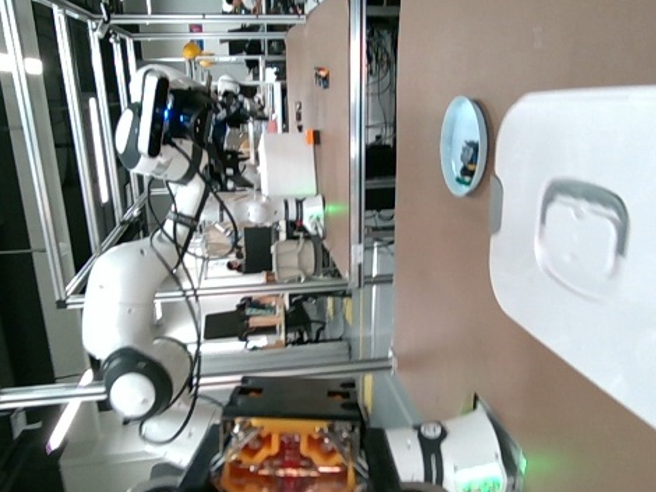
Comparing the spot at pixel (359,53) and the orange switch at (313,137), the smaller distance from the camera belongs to the spot at pixel (359,53).
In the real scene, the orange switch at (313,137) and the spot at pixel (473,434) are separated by 86.3 inches, point to point.
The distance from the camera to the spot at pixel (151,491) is 4.7 inches.
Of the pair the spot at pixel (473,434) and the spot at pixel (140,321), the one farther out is the spot at pixel (473,434).
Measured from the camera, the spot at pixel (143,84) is 29.6 inches away.
